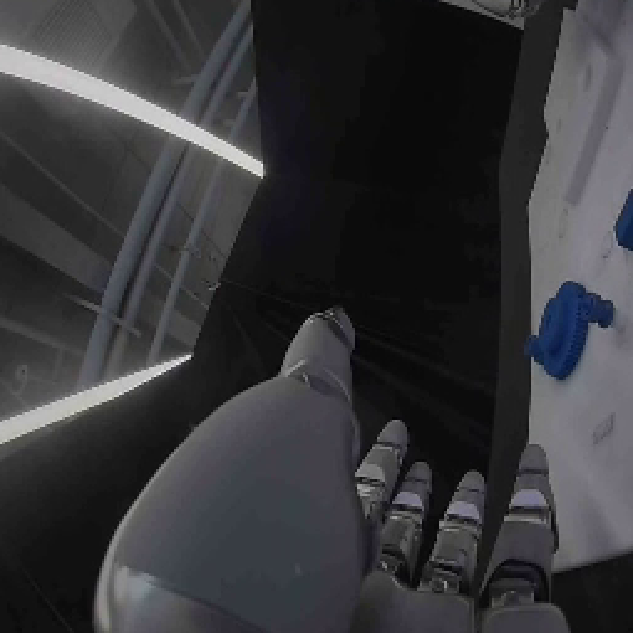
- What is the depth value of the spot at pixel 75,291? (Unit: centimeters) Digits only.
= 190.3
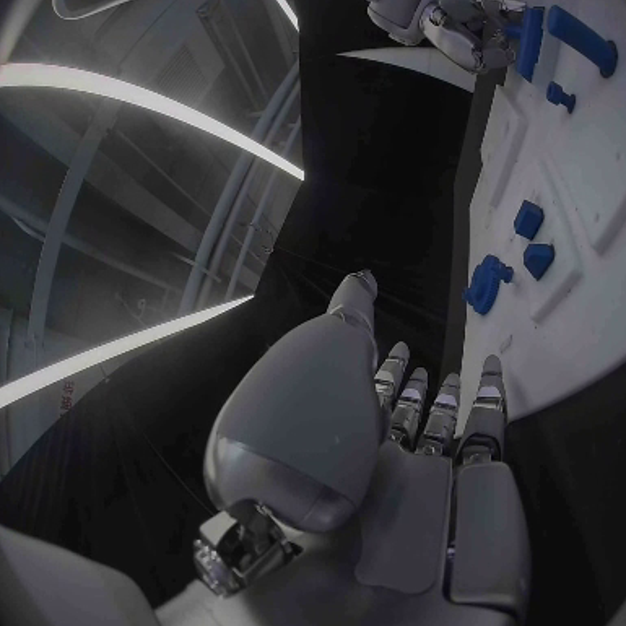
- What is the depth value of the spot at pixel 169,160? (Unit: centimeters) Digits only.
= 170.4
